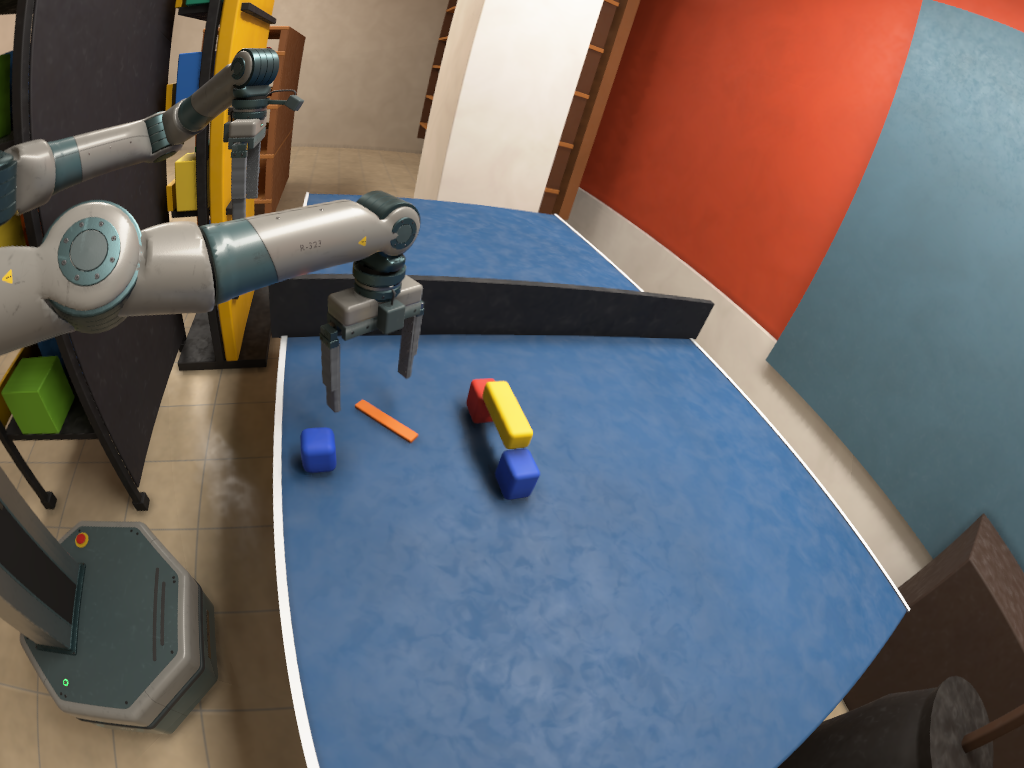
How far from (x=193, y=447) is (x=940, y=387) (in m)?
3.045

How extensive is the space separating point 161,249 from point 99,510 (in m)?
1.468

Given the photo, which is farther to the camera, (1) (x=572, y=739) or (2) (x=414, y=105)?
(2) (x=414, y=105)

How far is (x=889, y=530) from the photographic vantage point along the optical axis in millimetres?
1456

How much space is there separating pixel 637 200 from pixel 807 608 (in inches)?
125.45

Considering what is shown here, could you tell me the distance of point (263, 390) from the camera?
1669mm

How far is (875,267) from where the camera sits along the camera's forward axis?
4.863 feet

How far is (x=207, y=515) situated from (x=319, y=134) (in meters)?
6.005

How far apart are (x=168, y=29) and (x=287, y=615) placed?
70.77 inches

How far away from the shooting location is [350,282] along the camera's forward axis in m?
0.762

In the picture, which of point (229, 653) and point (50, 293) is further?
point (229, 653)

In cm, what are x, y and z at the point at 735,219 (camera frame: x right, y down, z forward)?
(137.9, -101.5, 232.7)

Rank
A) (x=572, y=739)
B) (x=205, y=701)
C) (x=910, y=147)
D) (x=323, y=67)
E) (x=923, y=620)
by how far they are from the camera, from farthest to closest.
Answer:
1. (x=323, y=67)
2. (x=910, y=147)
3. (x=923, y=620)
4. (x=205, y=701)
5. (x=572, y=739)

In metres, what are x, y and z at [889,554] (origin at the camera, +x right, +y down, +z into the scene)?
(1.818, 0.821, 1.436)

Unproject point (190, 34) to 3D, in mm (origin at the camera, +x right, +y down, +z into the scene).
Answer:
(-4342, -4720, 3382)

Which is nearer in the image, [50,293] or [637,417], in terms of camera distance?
[50,293]

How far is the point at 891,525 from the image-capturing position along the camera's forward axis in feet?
4.755

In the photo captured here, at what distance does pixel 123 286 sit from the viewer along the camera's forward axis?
24.6 centimetres

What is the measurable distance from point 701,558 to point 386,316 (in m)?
0.598

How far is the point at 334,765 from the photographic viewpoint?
29.5 cm

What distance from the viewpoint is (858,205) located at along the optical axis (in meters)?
1.507

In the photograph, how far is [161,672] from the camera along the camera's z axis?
59.3 centimetres

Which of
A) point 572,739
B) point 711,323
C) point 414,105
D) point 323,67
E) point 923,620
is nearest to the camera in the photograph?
point 572,739
